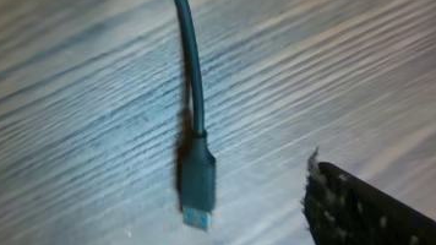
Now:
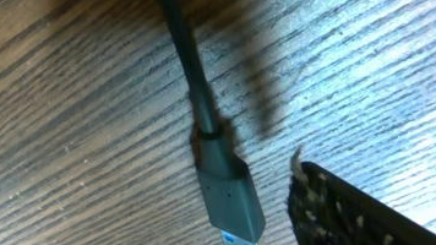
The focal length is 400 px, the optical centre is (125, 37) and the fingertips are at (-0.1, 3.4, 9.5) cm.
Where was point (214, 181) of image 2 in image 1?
[198, 168]
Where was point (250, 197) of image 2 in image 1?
[214, 180]
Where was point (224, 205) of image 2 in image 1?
[197, 186]
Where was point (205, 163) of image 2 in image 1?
[193, 155]
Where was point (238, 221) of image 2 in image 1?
[203, 198]
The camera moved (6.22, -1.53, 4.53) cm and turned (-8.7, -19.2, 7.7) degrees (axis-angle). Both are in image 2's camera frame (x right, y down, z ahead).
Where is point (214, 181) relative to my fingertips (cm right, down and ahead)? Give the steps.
In image 1: (198, 168)
Lens distortion: small
Without the rotation = (198, 168) rotated by (8.7, 19.2, -7.7) degrees = (361, 95)
Disparity in x = 361 - 214 = 147 px
Pixels from centre = 361 - 125 = 236 px
Depth = (focal length * move right - pixels from centre * move ahead) / disparity = (400 * 6.22 - 236 * 4.53) / 147 = (2488 - 1069.08) / 147 = 1418.92 / 147 = 9.7 cm
Right of the camera = (x - centre x) * depth / focal length = (214 - 125) * 9.7 / 400 = 2.2 cm
Down from the camera = (y - centre y) * depth / focal length = (181 - 37) * 9.7 / 400 = 3.5 cm
Offset = (right, down, depth) - fingertips = (2.2, 3.5, 9.7) - (-0.1, 3.4, 9.5) = (2.3, 0.1, 0.2) cm
If I closed now, would that point be between the fingertips? maybe
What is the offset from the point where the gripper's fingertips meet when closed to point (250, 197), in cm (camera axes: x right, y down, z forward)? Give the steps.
In image 1: (214, 180)
Lens distortion: small
Without the rotation = (214, 180) rotated by (8.7, 19.2, -7.7) degrees = (382, 106)
Disparity in x = 382 - 250 = 132 px
Pixels from centre = 382 - 125 = 257 px
Depth = (focal length * move right - pixels from centre * move ahead) / disparity = (400 * 6.22 - 257 * 4.53) / 132 = (2488 - 1164.21) / 132 = 1323.79 / 132 = 10.0 cm
Right of the camera = (x - centre x) * depth / focal length = (250 - 125) * 10.0 / 400 = 3.1 cm
Down from the camera = (y - centre y) * depth / focal length = (197 - 37) * 10.0 / 400 = 4.0 cm
Offset = (right, down, depth) - fingertips = (3.1, 4.0, 10.0) - (-0.1, 3.4, 9.5) = (3.2, 0.6, 0.5) cm
If I closed now, would that point be between the fingertips? maybe
